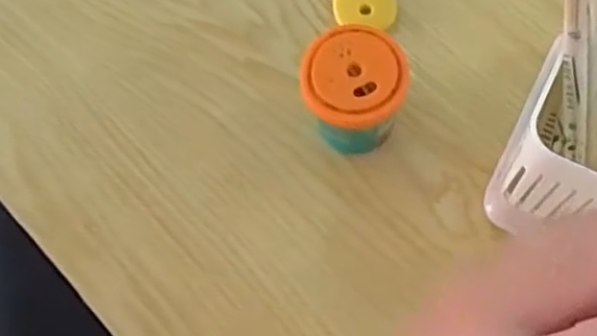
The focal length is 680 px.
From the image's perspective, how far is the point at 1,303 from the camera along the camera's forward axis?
0.719 meters

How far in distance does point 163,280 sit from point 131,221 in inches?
1.66

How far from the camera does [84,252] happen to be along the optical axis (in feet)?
1.394

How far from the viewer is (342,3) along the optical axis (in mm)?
455

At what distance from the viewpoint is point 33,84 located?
46.6 centimetres

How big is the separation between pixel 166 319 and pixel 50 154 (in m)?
0.133

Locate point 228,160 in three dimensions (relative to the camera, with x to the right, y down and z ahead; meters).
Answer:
(-0.043, -0.006, 0.435)

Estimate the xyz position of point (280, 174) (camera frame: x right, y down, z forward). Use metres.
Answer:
(-0.010, 0.003, 0.429)

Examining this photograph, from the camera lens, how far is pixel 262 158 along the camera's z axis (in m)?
0.434

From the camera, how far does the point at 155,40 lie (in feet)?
1.529

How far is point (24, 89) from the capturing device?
46.5cm

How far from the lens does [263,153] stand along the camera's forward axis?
17.13 inches

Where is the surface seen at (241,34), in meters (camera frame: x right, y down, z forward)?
(-0.039, -0.092, 0.463)

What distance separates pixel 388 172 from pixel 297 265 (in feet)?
0.260

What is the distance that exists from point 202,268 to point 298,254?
0.056m

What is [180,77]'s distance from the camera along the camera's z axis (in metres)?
0.456
